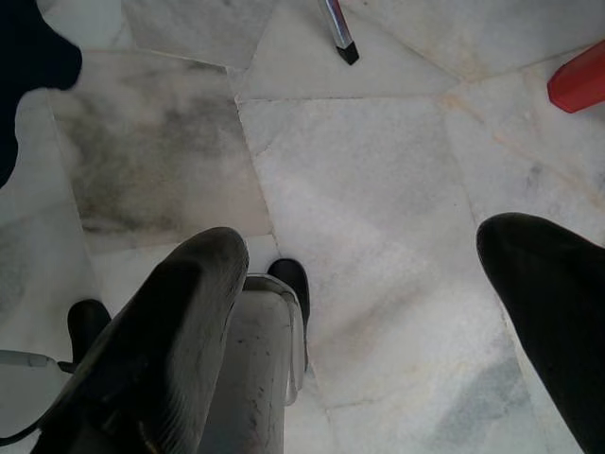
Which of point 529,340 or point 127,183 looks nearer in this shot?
point 529,340

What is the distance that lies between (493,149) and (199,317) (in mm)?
648

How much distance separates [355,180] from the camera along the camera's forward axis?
24.12 inches

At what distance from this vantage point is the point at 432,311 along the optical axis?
610 mm

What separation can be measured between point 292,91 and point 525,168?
15.57 inches

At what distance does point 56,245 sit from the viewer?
2.034 ft

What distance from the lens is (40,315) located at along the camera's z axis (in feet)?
2.028

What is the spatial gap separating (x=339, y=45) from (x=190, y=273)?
23.32 inches

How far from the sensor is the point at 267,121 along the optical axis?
2.020ft

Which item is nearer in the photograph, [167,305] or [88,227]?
[167,305]

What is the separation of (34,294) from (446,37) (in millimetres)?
790

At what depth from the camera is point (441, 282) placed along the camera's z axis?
61.0 centimetres

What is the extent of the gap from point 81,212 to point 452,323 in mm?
628

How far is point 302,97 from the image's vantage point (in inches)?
24.19

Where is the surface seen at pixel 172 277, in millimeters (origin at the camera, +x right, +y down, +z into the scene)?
(-24, 10, 71)

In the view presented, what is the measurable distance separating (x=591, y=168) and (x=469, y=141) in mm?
202

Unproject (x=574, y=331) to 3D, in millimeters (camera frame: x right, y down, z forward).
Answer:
(49, 19, 67)

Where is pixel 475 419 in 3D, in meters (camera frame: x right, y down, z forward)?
(0.282, 0.314, 0.608)

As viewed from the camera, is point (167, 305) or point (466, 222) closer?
point (167, 305)

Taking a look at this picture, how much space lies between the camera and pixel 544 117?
1.993 ft

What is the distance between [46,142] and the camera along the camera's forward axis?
2.049ft
